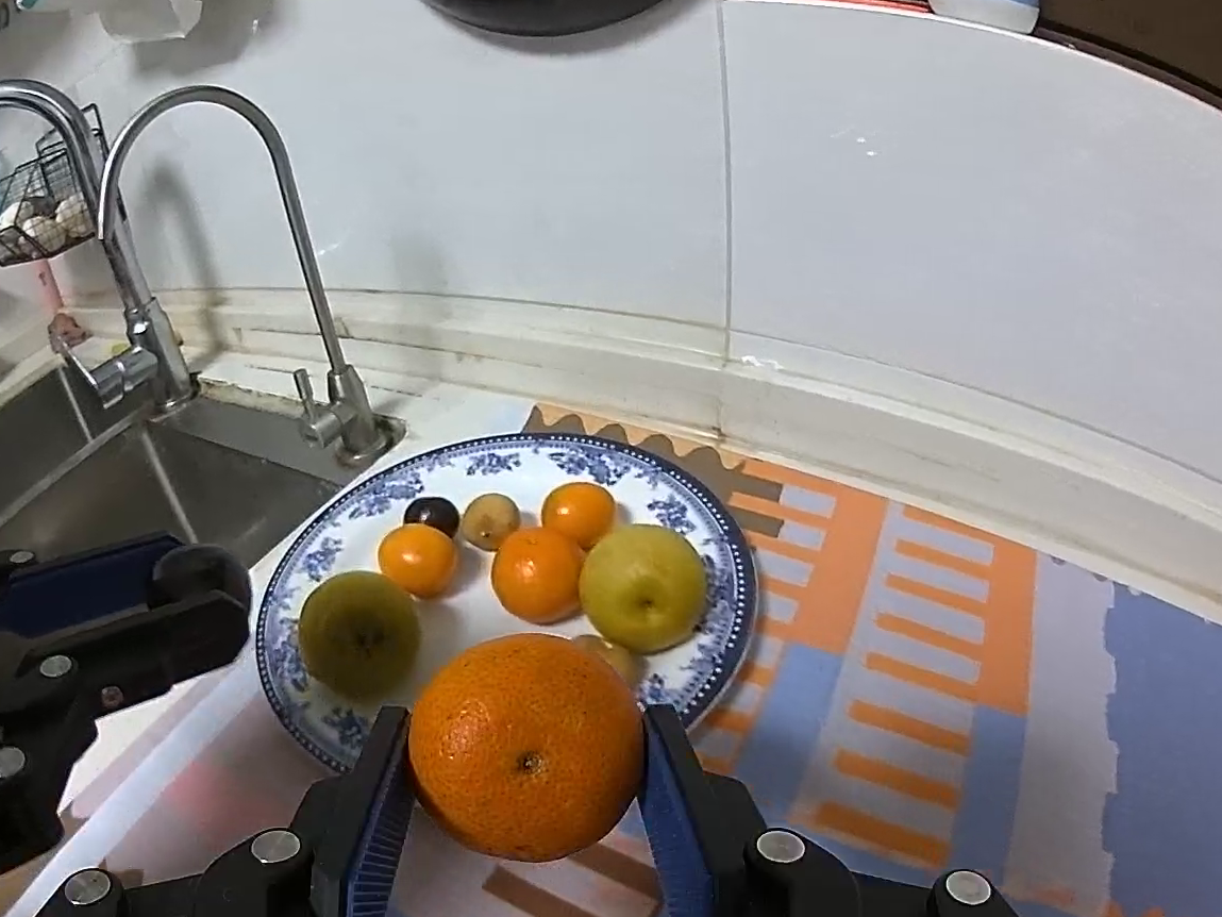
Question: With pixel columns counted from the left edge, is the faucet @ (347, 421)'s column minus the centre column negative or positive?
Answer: negative

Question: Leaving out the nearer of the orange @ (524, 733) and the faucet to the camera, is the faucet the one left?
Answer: yes

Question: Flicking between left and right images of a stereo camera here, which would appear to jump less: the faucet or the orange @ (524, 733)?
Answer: the faucet

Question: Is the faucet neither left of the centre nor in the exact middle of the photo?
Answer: no

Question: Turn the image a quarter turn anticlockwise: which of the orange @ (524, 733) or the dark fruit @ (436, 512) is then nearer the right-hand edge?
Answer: the orange

